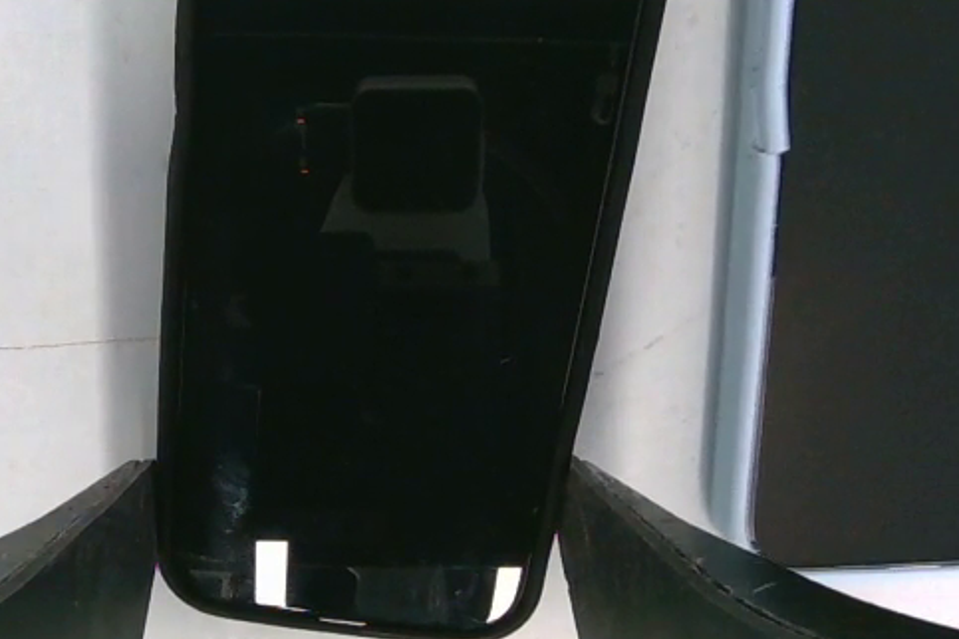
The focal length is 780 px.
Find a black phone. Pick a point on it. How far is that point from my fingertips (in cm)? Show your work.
Where the fingertips would meet: at (360, 476), depth ≈ 14.9 cm
Black phone: at (411, 86), depth ≈ 12.5 cm
Ahead = object depth - fingertip depth = 12.5 - 14.9 = -2.4 cm
Right of the fingertips ≈ 0.9 cm
Down from the fingertips ≈ -6.6 cm
Total distance = √(ahead² + right² + down²) = √((-2.4)² + 0.9² + (-6.6)²) = 7.1 cm
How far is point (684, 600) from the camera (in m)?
0.09
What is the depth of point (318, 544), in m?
0.15
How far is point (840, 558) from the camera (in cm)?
15.2
